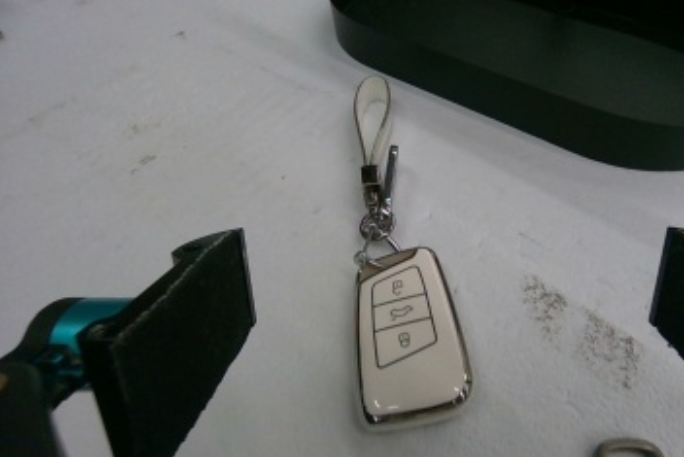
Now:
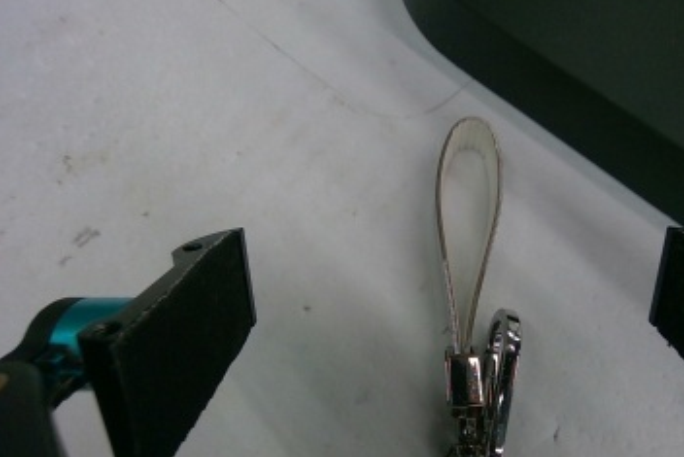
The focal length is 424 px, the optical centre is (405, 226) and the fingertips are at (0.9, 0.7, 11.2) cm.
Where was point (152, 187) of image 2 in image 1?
[188, 134]
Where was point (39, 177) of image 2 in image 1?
[117, 137]
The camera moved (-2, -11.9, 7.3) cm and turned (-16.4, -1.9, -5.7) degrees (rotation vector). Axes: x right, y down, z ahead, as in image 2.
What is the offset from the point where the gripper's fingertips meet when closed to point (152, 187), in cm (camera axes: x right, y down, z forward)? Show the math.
Same point in image 1: (188, 134)
Lens distortion: small
With the camera's turn undone = (188, 134) rotated by (16.4, 1.9, 5.7) degrees = (198, -26)
Disparity in y = -26 − 187 = -213 px
Pixels from centre = -26 − 226 = -252 px
Depth = (focal length × move down − pixels from centre × move ahead) / disparity = (424 × (-11.9) − (-252) × 7.3) / (-213) = (-5045.6 − (-1839.6)) / (-213) = -3206 / (-213) = 15.1 cm
Right of the camera = (x − centre x) × depth / focal length = (152 − 405) × 15.1 / 424 = -9.0 cm
Down from the camera = (y − centre y) × depth / focal length = (187 − 226) × 15.1 / 424 = -1.4 cm
Offset = (right, down, depth) − fingertips = (-9.0, -1.4, 15.1) − (0.9, 0.7, 11.2) = (-9.9, -2.1, 3.9) cm
Between the fingers? no
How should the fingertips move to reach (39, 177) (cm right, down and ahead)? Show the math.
Same point in image 1: (117, 137)
Lens distortion: small
With the camera's turn undone = (117, 137) rotated by (16.4, 1.9, 5.7) degrees = (122, -30)
Disparity in y = -30 − 177 = -207 px
Pixels from centre = -30 − 226 = -256 px
Depth = (focal length × move down − pixels from centre × move ahead) / disparity = (424 × (-11.9) − (-256) × 7.3) / (-207) = (-5045.6 − (-1868.8)) / (-207) = -3176.8 / (-207) = 15.3 cm
Right of the camera = (x − centre x) × depth / focal length = (39 − 405) × 15.3 / 424 = -13.2 cm
Down from the camera = (y − centre y) × depth / focal length = (177 − 226) × 15.3 / 424 = -1.8 cm
Offset = (right, down, depth) − fingertips = (-13.2, -1.8, 15.3) − (0.9, 0.7, 11.2) = (-14.1, -2.5, 4.1) cm
Between the fingers? no
